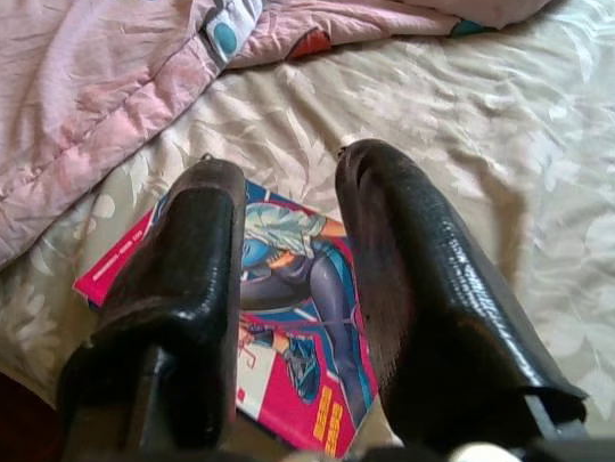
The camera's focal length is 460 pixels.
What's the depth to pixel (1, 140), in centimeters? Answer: 37.2
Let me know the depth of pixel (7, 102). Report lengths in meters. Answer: 0.389
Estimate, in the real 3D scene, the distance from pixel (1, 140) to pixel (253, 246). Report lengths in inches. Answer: 9.3
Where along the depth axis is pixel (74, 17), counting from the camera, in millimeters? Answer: 429
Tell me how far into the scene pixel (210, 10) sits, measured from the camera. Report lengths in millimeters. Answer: 453
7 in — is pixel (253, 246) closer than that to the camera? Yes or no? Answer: No
